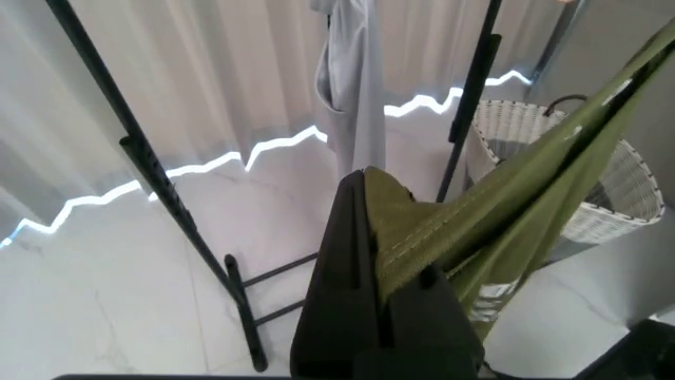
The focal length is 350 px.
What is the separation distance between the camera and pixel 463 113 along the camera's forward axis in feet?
2.876

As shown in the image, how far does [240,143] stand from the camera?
1.496m

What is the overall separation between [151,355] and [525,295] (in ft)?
3.920

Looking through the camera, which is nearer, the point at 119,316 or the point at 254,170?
the point at 119,316

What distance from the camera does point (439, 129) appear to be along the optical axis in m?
1.665

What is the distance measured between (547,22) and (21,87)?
2.150m

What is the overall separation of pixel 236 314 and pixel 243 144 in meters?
0.733

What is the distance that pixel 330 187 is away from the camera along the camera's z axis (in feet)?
4.709

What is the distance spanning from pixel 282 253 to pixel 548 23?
1677 millimetres

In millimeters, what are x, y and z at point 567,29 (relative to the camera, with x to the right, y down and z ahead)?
(1019, -712, 1488)

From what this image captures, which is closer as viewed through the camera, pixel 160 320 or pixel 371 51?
pixel 371 51

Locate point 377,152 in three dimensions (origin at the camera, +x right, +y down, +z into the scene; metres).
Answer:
(0.064, -0.059, 0.522)

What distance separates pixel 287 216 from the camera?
1354 mm

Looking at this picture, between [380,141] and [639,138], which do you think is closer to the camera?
[380,141]

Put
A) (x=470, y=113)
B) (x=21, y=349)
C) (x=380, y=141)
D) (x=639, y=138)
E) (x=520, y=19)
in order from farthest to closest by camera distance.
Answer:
1. (x=520, y=19)
2. (x=639, y=138)
3. (x=21, y=349)
4. (x=470, y=113)
5. (x=380, y=141)

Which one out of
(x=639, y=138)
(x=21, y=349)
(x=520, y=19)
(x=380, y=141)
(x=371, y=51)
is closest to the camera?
(x=371, y=51)

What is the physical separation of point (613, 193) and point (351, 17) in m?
0.967

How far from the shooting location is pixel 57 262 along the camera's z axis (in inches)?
48.45

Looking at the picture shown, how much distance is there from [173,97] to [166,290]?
0.692 metres

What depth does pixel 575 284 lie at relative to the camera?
1147 millimetres

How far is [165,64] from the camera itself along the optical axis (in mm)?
1171

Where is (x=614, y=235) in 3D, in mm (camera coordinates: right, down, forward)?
(696, 110, 848)

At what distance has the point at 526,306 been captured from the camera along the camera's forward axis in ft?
3.623
